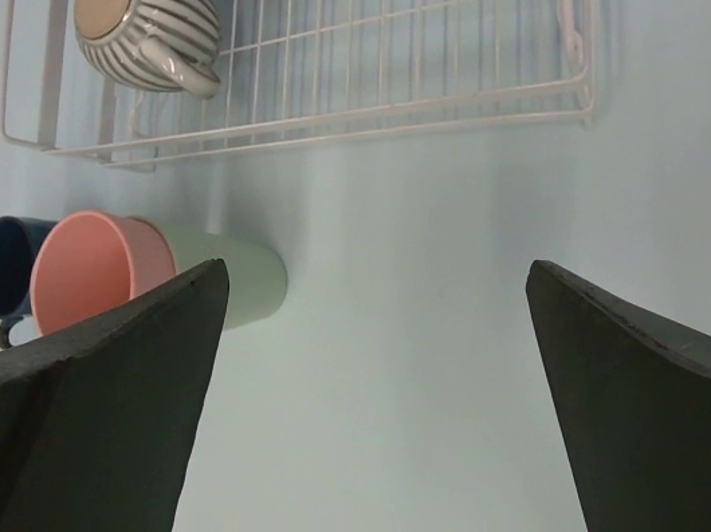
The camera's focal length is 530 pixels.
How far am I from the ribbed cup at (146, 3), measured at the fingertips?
30.6cm.
